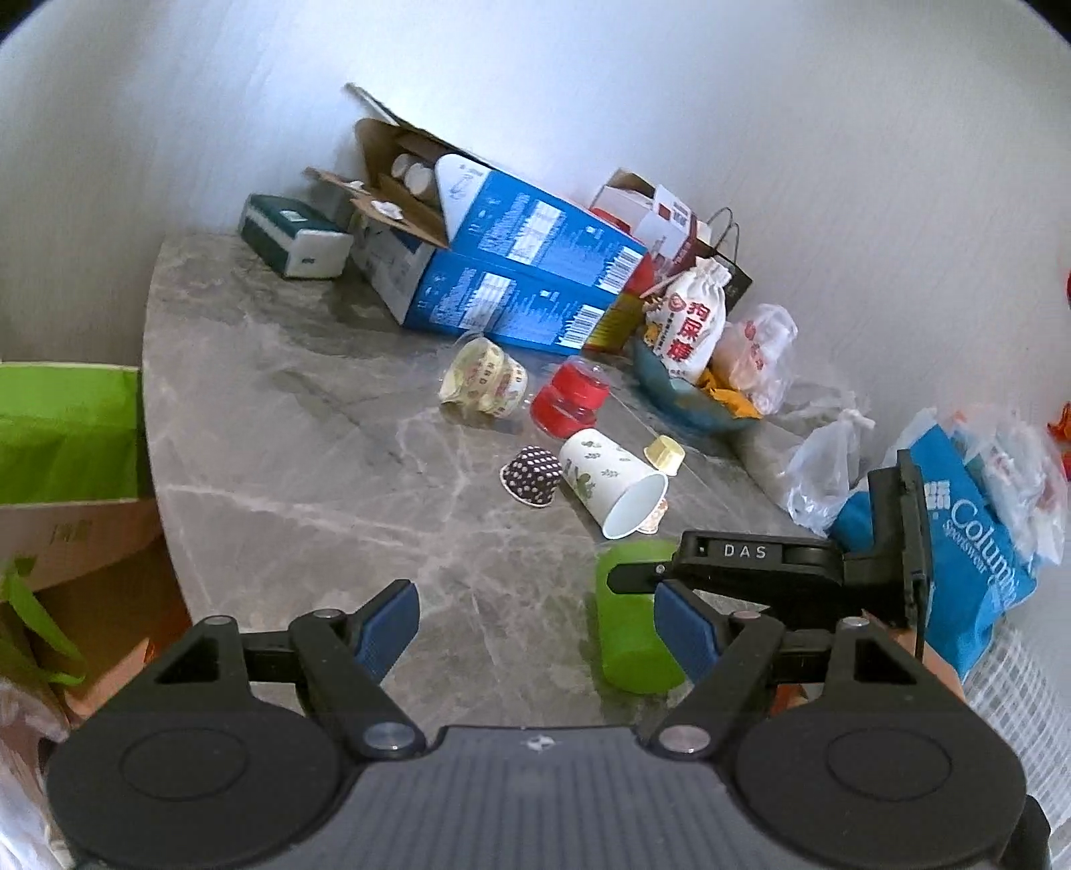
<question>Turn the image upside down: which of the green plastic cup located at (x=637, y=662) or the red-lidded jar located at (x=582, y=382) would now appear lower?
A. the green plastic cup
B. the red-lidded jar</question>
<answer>B</answer>
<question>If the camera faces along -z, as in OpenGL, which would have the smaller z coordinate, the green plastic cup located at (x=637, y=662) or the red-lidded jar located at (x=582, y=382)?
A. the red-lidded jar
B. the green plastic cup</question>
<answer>A</answer>
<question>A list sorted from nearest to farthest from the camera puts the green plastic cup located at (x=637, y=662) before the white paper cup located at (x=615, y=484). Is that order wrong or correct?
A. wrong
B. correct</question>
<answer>B</answer>
